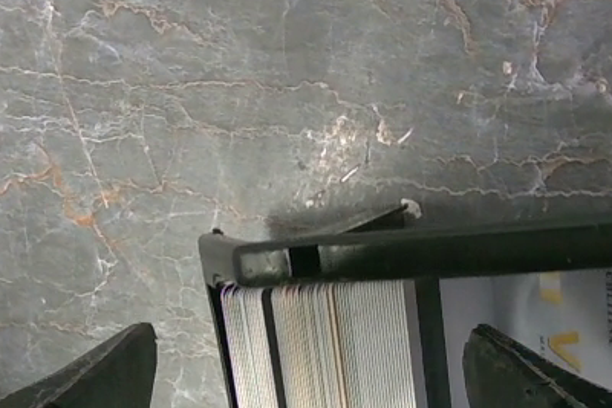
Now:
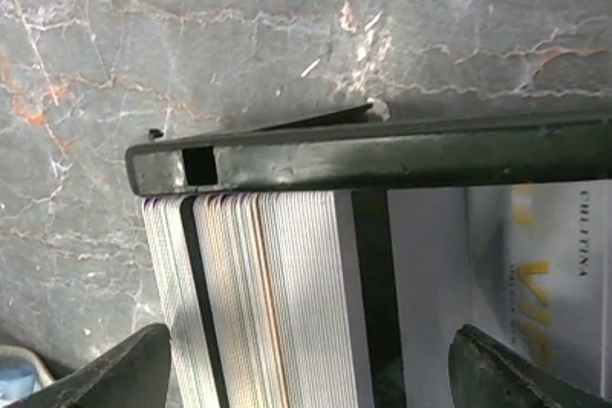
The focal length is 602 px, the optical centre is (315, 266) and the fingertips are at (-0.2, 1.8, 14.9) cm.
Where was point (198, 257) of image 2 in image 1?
[274, 340]
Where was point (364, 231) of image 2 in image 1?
[424, 313]
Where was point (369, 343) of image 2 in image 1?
out of view
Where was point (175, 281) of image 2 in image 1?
[250, 363]
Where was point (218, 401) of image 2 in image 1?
out of view
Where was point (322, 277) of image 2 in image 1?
[391, 353]
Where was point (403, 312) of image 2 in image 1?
[452, 382]
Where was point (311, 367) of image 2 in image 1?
out of view
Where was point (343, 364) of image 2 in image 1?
out of view
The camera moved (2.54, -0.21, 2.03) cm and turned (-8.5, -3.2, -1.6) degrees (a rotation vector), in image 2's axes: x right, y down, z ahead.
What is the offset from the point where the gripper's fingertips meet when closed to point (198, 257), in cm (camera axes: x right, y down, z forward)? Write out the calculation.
In image 1: (274, 340)
Lens distortion: small
With the camera's turn undone = (274, 340) rotated by (8.5, 3.2, 1.6) degrees = (307, 250)
Disparity in x = 307 - 198 = 109 px
Pixels from centre = 307 - 315 = -8 px
Depth = (focal length × move right - pixels from centre × move ahead) / disparity = (602 × 2.54 - (-8) × 2.03) / 109 = (1529.08 - (-16.24)) / 109 = 1545.32 / 109 = 14.2 cm
Right of the camera = (x - centre x) × depth / focal length = (198 - 315) × 14.2 / 602 = -2.8 cm
Down from the camera = (y - centre y) × depth / focal length = (257 - 266) × 14.2 / 602 = -0.2 cm
Offset = (right, down, depth) - fingertips = (-2.8, -0.2, 14.2) - (-0.2, 1.8, 14.9) = (-2.6, -2.0, -0.7) cm
Between the fingers? no
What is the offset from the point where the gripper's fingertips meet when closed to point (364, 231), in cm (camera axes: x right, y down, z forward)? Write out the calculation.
In image 1: (424, 313)
Lens distortion: small
With the camera's turn undone = (424, 313) rotated by (8.5, 3.2, 1.6) degrees = (459, 227)
Disparity in x = 459 - 364 = 95 px
Pixels from centre = 459 - 315 = 144 px
Depth = (focal length × move right - pixels from centre × move ahead) / disparity = (602 × 2.54 - 144 × 2.03) / 95 = (1529.08 - 292.32) / 95 = 1236.76 / 95 = 13.0 cm
Right of the camera = (x - centre x) × depth / focal length = (364 - 315) × 13.0 / 602 = 1.1 cm
Down from the camera = (y - centre y) × depth / focal length = (231 - 266) × 13.0 / 602 = -0.8 cm
Offset = (right, down, depth) - fingertips = (1.1, -0.8, 13.0) - (-0.2, 1.8, 14.9) = (1.3, -2.6, -1.9) cm
Between the fingers? no
